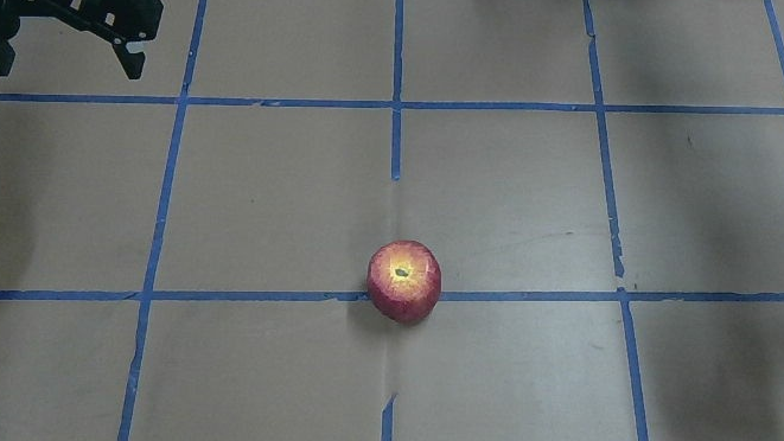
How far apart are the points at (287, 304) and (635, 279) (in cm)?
36.2
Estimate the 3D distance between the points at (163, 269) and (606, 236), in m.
0.47
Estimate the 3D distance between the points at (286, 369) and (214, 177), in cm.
23.5
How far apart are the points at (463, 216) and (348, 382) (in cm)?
21.5
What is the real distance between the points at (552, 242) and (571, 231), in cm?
2.5
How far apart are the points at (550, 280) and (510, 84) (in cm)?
25.3
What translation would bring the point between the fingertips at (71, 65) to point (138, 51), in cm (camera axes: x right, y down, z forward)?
5.6, -0.6, -2.5
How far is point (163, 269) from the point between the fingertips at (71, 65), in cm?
33.3
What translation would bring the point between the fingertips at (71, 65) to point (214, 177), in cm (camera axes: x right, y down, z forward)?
0.0, 7.9, 33.3
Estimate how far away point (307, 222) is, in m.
0.89
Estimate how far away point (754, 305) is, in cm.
86.6
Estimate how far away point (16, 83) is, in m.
0.96
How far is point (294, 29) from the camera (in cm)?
102.7
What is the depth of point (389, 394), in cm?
80.2
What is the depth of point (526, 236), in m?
0.89
